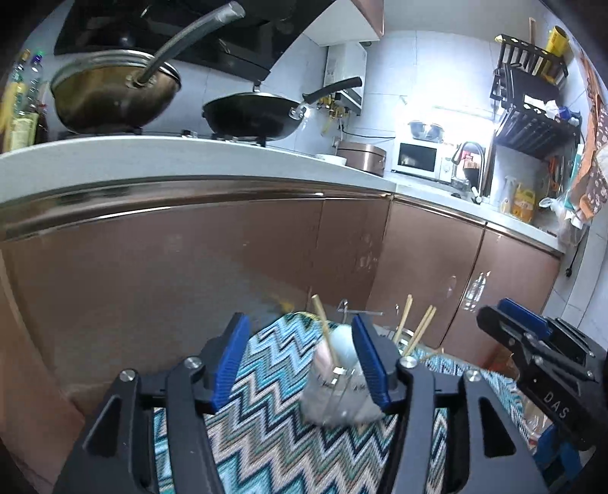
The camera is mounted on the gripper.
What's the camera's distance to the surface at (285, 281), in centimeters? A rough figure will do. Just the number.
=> 48
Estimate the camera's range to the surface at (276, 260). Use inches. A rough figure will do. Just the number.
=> 17
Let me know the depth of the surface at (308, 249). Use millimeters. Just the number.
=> 517
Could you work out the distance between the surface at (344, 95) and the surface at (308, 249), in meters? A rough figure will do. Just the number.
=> 1.17
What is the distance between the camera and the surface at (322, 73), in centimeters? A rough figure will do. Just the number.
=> 113
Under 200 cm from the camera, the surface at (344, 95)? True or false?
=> true
